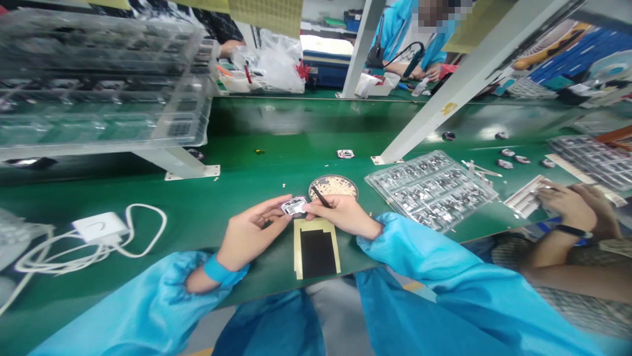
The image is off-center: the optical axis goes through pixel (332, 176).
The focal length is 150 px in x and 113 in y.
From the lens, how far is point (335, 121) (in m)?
0.765

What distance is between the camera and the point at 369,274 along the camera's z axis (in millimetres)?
317

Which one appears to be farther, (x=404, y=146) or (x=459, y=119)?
(x=459, y=119)

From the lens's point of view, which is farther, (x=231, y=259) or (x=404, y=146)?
(x=404, y=146)

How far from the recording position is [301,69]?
0.553 m

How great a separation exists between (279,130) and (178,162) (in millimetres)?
505

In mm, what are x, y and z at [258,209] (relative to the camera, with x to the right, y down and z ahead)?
(-114, 67, 238)

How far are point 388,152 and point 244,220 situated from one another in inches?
14.96

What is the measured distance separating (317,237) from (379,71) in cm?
88.5

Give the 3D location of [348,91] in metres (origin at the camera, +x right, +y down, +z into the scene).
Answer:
(0.064, -0.451, 0.616)

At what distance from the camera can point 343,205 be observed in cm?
27.1

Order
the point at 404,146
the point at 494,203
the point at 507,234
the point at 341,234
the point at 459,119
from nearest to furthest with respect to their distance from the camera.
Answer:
the point at 341,234 < the point at 404,146 < the point at 494,203 < the point at 507,234 < the point at 459,119

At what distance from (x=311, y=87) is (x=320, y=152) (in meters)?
0.457

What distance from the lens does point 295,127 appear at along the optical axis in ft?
2.420

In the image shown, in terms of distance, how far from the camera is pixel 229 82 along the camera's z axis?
50.6cm

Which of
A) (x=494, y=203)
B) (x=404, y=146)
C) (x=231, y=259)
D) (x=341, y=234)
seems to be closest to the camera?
(x=231, y=259)

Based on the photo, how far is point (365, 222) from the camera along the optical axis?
257 millimetres

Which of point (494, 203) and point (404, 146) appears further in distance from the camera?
point (494, 203)

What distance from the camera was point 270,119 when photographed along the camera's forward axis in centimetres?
66.6

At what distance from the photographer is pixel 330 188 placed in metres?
0.367

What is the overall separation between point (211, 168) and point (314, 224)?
0.297m

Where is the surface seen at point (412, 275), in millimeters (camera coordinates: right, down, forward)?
(141, 230, 267)

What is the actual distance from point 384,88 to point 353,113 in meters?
0.179
